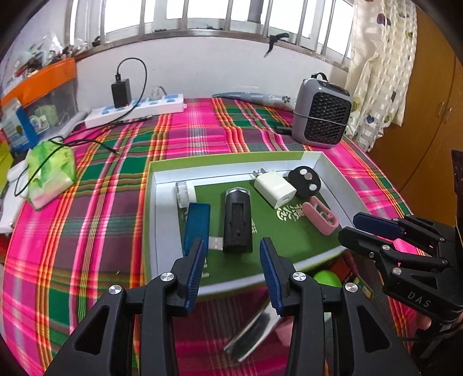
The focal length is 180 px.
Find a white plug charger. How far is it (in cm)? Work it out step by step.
Position in the image: (272, 186)
Endpoints: (262, 195), (282, 176)
Apparent span = sqrt((282 - 262)^2 + (195 - 176)^2) = 28 px
Actual span: about 3.3 cm
Depth = focal length * actual span / apparent span = 180 * 3.3 / 28 = 21.2 cm
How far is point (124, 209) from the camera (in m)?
0.177
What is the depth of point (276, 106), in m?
0.429
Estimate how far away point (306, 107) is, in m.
0.256
